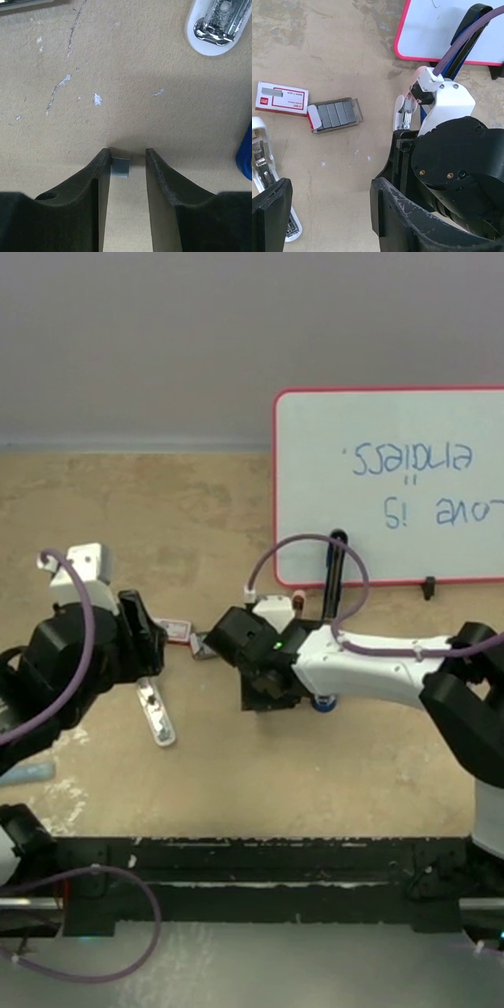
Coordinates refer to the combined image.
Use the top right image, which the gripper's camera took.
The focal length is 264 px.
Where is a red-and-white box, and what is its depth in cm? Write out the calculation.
Position in the image: (282, 98)
Endpoints: (256, 94), (307, 102)
Apparent size = sqrt((307 - 256)^2 + (102 - 94)^2) = 52 px
Real size ≈ 6.8 cm
Depth = focal length * real size / apparent size = 264 * 6.8 / 52 = 34.5 cm
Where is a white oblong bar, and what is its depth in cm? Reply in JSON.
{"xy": [259, 155], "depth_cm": 27.9}
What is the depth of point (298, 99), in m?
0.36
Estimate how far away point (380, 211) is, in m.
0.12
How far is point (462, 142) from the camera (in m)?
0.17
